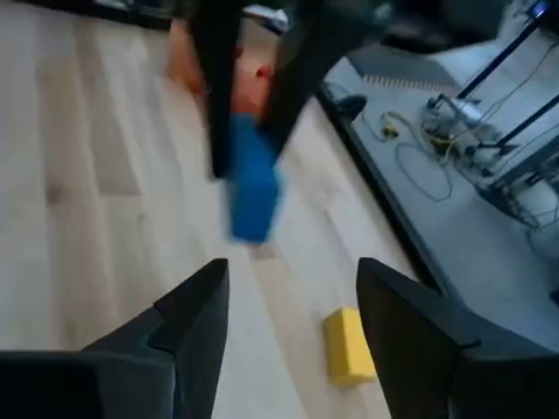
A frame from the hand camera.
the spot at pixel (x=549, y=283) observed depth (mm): 2639
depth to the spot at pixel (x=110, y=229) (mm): 325
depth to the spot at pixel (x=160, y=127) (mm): 428
